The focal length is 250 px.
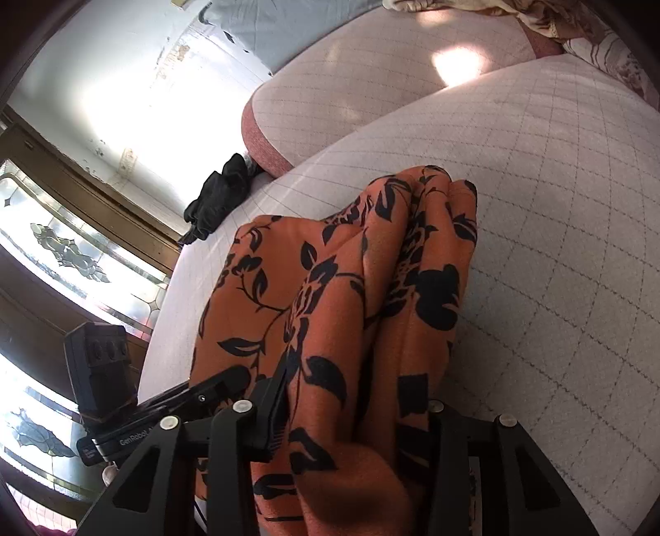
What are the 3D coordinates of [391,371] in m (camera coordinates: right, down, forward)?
(0.018, 0.026, 0.074)

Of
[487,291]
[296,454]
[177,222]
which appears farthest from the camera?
[177,222]

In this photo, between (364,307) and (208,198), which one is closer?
(364,307)

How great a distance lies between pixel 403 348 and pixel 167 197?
1357mm

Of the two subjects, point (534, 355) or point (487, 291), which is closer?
point (534, 355)

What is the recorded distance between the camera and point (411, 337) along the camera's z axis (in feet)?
0.25

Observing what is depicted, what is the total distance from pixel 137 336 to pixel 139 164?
0.80m

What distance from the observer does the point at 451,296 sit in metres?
0.08

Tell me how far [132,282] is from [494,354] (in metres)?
1.29

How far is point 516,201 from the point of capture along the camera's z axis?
0.16 m

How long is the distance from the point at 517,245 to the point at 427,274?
0.13 m

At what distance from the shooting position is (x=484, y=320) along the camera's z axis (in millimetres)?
146

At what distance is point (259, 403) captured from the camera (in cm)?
7.9

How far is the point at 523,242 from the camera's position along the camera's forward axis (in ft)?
0.48

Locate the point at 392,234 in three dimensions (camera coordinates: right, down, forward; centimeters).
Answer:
(2.3, -2.0, 9.3)

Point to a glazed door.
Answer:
(62, 256)

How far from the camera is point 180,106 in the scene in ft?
2.02

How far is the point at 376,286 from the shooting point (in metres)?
0.09
